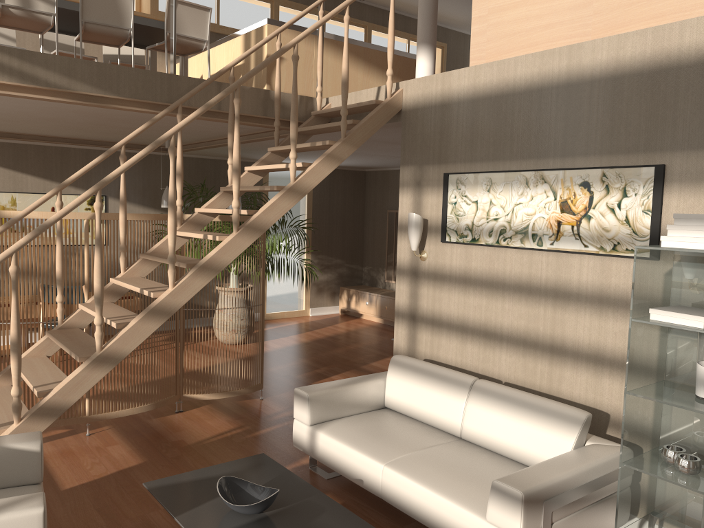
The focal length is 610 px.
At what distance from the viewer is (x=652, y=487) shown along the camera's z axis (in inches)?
113

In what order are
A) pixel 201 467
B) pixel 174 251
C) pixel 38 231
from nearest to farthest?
pixel 38 231
pixel 174 251
pixel 201 467

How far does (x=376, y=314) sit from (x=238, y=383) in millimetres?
3682

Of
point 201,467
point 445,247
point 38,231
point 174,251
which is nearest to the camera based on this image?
point 38,231

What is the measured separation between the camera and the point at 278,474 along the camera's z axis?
128 inches

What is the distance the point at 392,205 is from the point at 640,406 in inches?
284

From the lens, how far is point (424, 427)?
3.74m

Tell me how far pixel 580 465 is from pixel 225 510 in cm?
166

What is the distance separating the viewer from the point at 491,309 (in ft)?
13.2

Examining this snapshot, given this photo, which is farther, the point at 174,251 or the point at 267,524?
the point at 174,251

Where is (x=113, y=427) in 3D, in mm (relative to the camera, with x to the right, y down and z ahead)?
(-1829, 1254, 4681)

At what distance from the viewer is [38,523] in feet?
7.43

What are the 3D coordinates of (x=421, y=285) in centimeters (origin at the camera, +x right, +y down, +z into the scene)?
(51, 16, 453)

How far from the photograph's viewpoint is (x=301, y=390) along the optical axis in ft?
12.6

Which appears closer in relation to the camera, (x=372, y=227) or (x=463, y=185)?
(x=463, y=185)

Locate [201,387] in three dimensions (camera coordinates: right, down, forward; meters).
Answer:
(-1.43, 1.17, 5.77)

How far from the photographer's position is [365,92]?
4981mm

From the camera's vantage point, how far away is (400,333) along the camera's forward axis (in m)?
4.73

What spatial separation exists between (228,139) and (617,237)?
9.75 feet

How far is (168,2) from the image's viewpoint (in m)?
5.26

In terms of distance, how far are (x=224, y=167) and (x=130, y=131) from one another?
225 cm

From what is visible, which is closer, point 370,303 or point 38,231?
point 38,231

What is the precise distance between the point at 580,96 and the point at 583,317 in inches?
49.5
